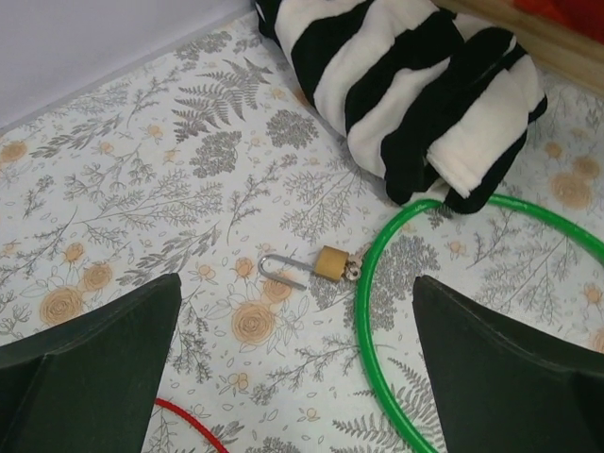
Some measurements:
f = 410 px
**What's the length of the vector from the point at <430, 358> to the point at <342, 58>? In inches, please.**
15.4 inches

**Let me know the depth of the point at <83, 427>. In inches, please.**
3.3 inches

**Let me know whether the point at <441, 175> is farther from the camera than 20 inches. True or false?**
False

